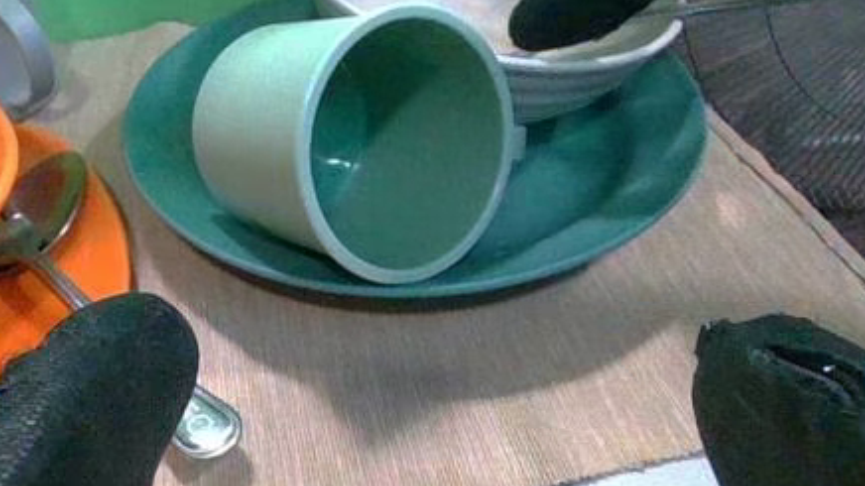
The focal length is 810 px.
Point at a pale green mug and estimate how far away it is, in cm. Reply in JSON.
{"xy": [360, 135], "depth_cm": 29.1}
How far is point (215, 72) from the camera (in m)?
0.260
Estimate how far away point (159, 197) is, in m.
0.275
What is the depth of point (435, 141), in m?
0.274
